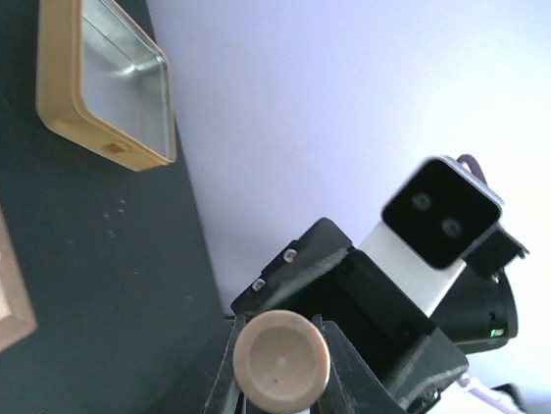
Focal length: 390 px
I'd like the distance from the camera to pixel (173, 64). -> 75.1 cm.
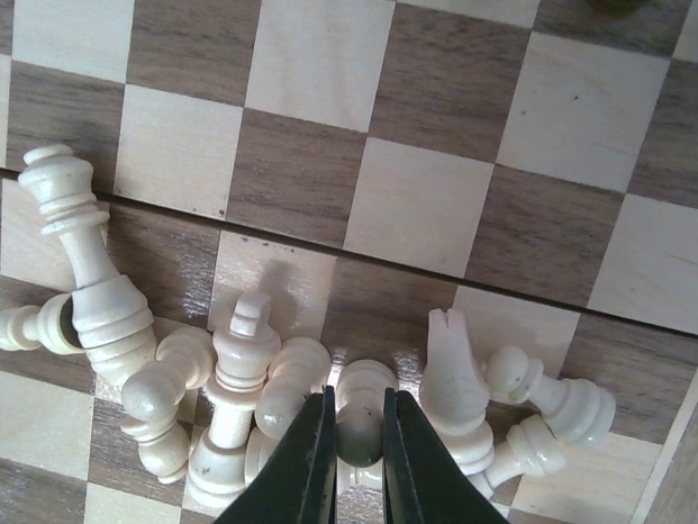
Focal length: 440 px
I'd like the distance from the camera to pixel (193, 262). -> 11.5 cm.
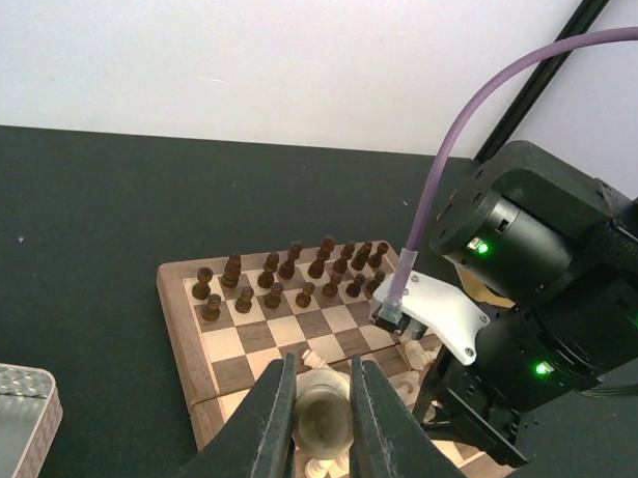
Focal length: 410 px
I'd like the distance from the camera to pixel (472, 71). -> 75.9 cm.
